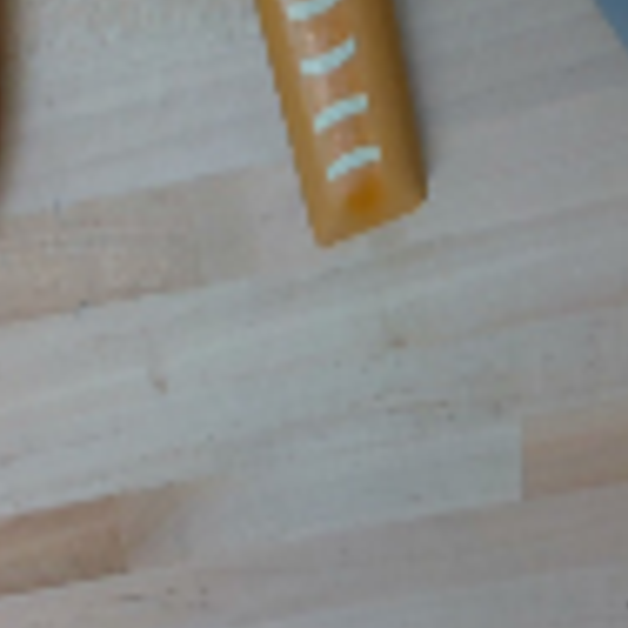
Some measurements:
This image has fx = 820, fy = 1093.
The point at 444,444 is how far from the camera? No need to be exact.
Roughly 0.39 m.
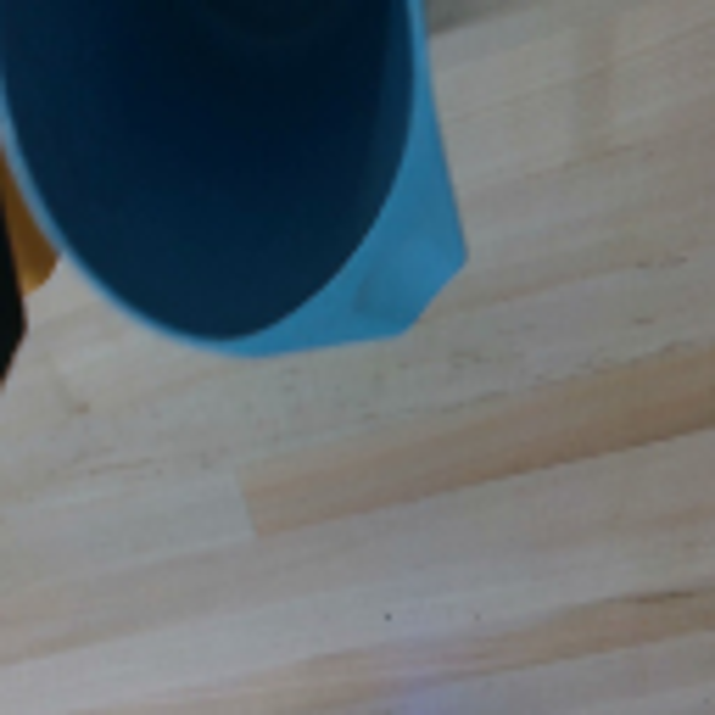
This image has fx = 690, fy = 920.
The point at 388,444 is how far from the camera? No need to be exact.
Roughly 0.30 m.
